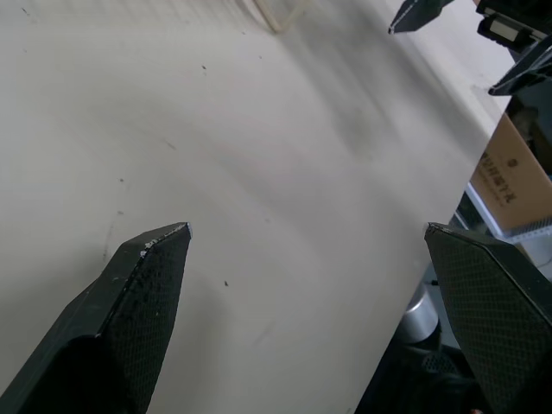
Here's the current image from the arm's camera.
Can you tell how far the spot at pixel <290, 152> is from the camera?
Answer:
Depth: 6.4 in.
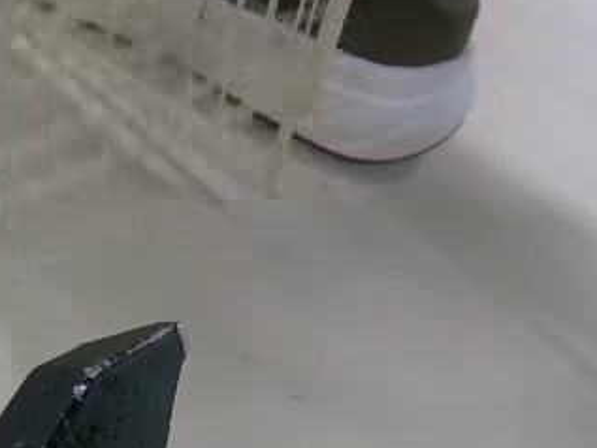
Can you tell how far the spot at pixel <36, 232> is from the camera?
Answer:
Depth: 8.6 in.
